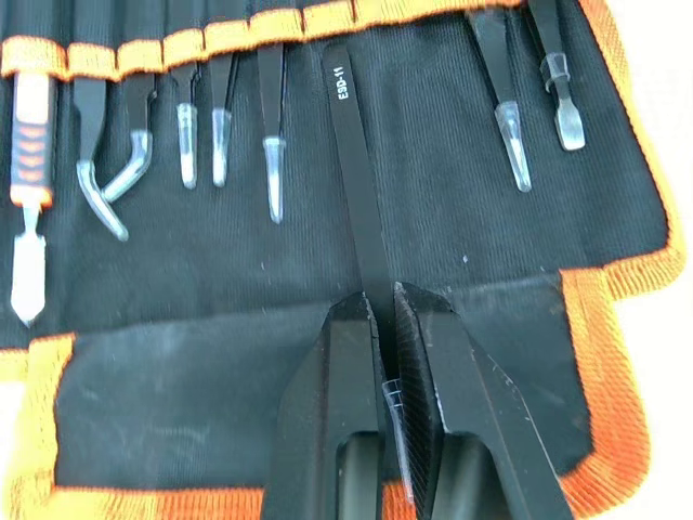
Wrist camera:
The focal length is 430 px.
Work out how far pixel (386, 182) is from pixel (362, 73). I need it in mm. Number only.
37
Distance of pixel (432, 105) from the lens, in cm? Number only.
12.7
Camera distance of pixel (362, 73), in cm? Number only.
13.1
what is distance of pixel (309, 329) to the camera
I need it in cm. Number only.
11.4
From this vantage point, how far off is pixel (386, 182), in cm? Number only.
12.2
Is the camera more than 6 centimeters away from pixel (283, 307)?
Yes.
